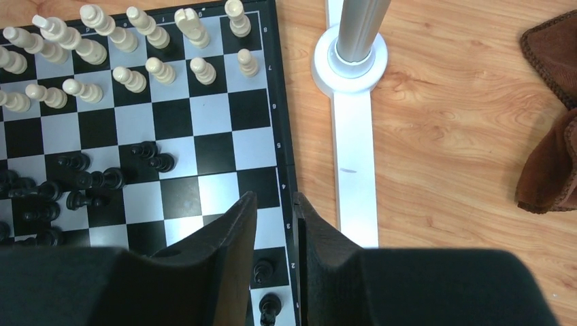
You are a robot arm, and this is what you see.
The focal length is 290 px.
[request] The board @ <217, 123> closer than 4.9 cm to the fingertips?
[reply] no
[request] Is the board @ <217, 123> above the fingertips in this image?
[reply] yes
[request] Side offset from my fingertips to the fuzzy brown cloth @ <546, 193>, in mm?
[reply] right by 204 mm
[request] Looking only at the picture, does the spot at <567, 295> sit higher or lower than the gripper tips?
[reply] lower
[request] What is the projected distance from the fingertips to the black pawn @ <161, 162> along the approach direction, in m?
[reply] 0.062 m
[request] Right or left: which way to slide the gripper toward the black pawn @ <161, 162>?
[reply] left
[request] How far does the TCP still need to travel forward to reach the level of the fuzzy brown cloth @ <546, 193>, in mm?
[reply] 43 mm
